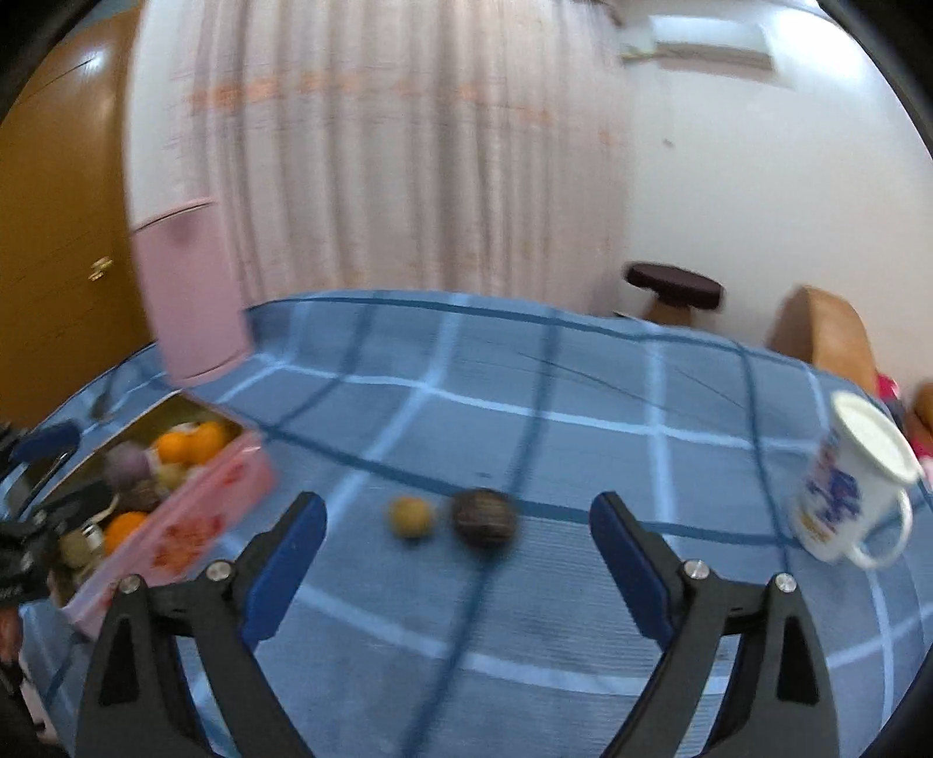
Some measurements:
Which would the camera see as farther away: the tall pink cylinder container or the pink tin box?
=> The farther one is the tall pink cylinder container.
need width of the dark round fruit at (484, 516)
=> Around 3.6cm across.
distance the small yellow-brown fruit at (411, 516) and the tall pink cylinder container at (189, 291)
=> Best guess: 37.4cm.
